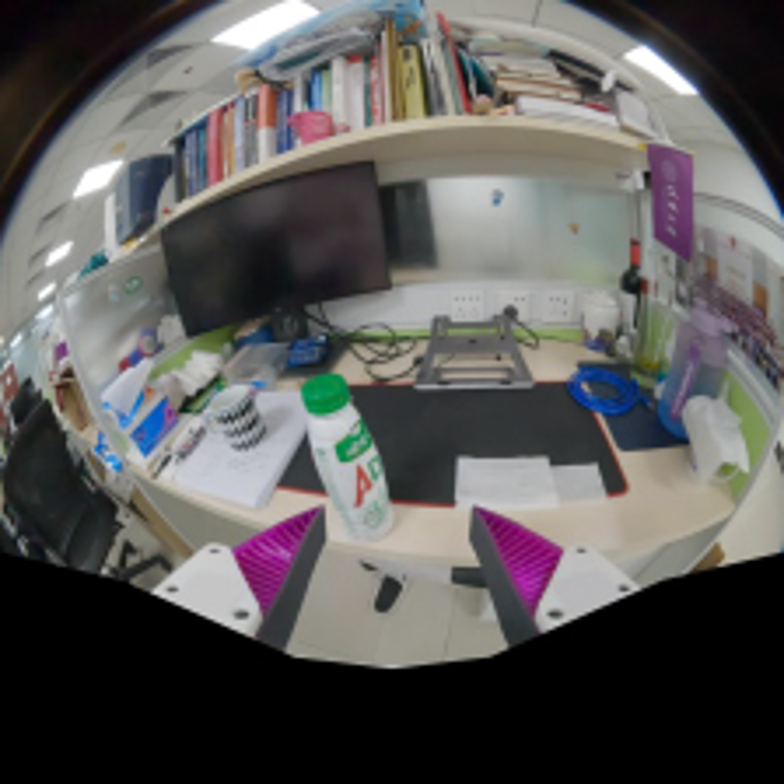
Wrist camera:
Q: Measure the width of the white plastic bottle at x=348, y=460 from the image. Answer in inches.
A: 1.9 in wide.
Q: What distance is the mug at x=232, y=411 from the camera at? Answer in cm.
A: Its depth is about 43.0 cm.
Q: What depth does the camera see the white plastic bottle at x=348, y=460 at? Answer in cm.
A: Approximately 24.6 cm.
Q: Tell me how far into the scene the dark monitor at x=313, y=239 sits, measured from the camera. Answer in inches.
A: I'd say 23.9 in.
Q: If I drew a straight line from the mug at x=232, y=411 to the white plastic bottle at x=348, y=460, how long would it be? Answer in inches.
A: The distance is about 11.1 in.
